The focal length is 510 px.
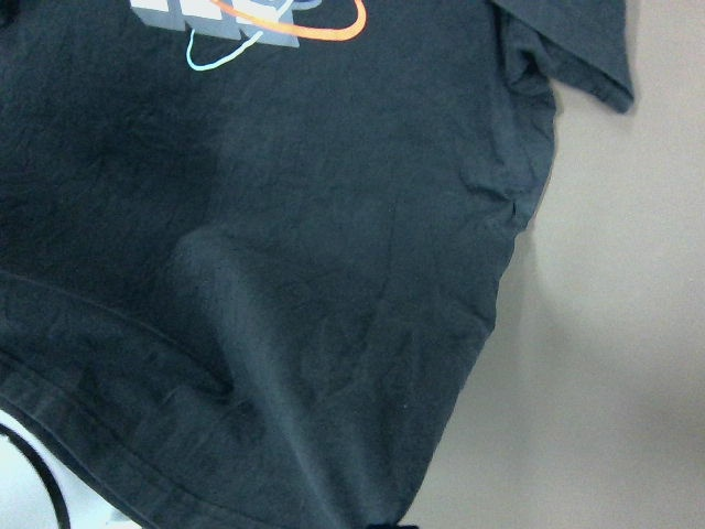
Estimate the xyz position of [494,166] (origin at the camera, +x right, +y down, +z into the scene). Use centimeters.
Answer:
(10.1, -6.9, 36.8)

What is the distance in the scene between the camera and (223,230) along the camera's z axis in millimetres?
378

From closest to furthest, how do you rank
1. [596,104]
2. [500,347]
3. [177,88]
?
[596,104] → [500,347] → [177,88]

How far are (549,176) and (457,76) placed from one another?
0.10 metres

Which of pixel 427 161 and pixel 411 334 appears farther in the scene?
pixel 427 161

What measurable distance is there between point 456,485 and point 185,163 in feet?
1.10

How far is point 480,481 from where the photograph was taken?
39.9 centimetres

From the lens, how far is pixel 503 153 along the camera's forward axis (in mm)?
366

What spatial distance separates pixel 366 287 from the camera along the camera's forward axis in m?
0.36

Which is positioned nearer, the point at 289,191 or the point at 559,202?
the point at 559,202

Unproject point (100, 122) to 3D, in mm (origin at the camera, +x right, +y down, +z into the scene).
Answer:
(-208, -115, 419)

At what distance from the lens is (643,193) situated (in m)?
0.34

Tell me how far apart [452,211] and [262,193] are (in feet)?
0.47

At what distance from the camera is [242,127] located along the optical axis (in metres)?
0.41

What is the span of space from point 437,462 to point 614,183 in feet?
0.81

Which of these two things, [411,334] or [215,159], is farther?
[215,159]

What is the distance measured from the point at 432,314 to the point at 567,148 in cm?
14.9

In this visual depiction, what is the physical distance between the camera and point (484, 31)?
35.8 cm

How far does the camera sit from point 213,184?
1.307ft

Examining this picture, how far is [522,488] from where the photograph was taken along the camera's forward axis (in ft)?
1.28

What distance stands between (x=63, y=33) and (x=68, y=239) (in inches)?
7.36

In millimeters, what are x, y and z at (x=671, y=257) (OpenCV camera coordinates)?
(214, -4, 343)

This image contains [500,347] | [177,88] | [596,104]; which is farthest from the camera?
[177,88]
